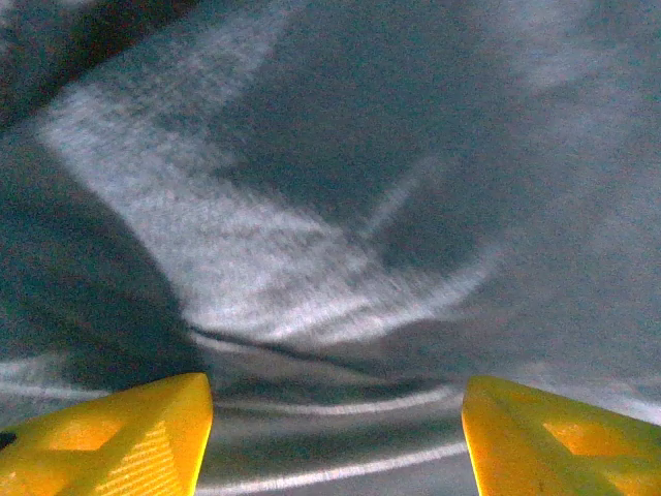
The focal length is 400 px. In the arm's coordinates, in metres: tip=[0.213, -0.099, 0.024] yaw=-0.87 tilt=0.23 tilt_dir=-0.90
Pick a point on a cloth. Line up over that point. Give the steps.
Cloth: pixel (338, 207)
Where the gripper would land: (323, 353)
Error right in the picture: about 0.003 m
Error up in the picture: about 0.041 m
Picture right, in the arm's axes = (cos(yaw), sin(yaw)) = (cos(-0.87), sin(-0.87)) = (0.645, -0.764)
Picture up, in the arm's axes = (-sin(yaw), cos(yaw)) = (0.764, 0.645)
Move = error right * picture right + error up * picture up = 0.003 * (0.645, -0.764) + 0.041 * (0.764, 0.645) = (0.033, 0.024) m
Goal = tip + move = (0.213, -0.099) + (0.033, 0.024) = (0.246, -0.075) m
Distance to move = sqrt(0.033^2 + 0.024^2) = 0.041 m
Lined up before the move (within 0.02 m)? 0.041 >= 0.02, so no
